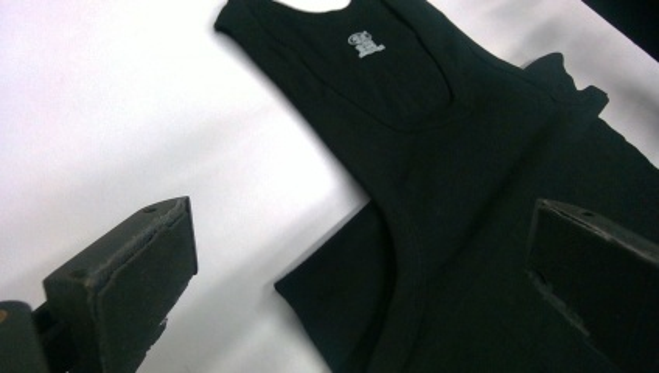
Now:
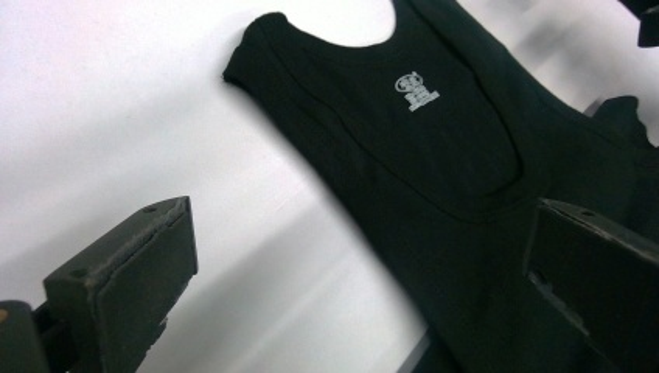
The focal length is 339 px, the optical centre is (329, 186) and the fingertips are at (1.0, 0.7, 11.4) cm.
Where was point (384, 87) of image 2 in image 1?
[339, 40]
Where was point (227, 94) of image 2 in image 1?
[216, 38]
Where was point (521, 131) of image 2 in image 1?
[454, 74]
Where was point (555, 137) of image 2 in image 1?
[484, 79]
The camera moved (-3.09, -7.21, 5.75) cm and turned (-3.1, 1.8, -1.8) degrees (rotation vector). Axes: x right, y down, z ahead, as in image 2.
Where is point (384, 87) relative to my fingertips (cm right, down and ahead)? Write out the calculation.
Match in image 1: (339, 40)
Lens distortion: small
With the camera's turn undone = (339, 40) rotated by (3.1, -1.8, 1.8) degrees = (333, 18)
Parallax in y = 18 - 87 = -69 px
Pixels from centre = 18 - 186 = -168 px
Depth = (focal length · move down - pixels from centre · move ahead) / parallax = (339 · (-7.21) - (-168) · 5.75) / (-69) = (-2444.19 - (-966)) / (-69) = -1478.19 / (-69) = 21.4 cm
Right of the camera = (x - centre x) · depth / focal length = (384 - 329) · 21.4 / 339 = 3.5 cm
Down from the camera = (y - centre y) · depth / focal length = (87 - 186) · 21.4 / 339 = -6.2 cm
From the fingertips = (right, down, depth) - fingertips = (3.5, -6.2, 21.4) - (1.0, 0.7, 11.4) = (2.5, -6.9, 10.0) cm
Would closing now pinch that exact spot? no
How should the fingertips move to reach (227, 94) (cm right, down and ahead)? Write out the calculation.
Match in image 1: (216, 38)
Lens distortion: small
With the camera's turn undone = (216, 38) rotated by (3.1, -1.8, 1.8) degrees = (206, 10)
Parallax in y = 10 - 94 = -84 px
Pixels from centre = 10 - 186 = -176 px
Depth = (focal length · move down - pixels from centre · move ahead) / parallax = (339 · (-7.21) - (-176) · 5.75) / (-84) = (-2444.19 - (-1012)) / (-84) = -1432.19 / (-84) = 17.0 cm
Right of the camera = (x - centre x) · depth / focal length = (227 - 329) · 17.0 / 339 = -5.1 cm
Down from the camera = (y - centre y) · depth / focal length = (94 - 186) · 17.0 / 339 = -4.6 cm
From the fingertips = (right, down, depth) - fingertips = (-5.1, -4.6, 17.0) - (1.0, 0.7, 11.4) = (-6.1, -5.3, 5.6) cm
Would closing now pinch that exact spot? no
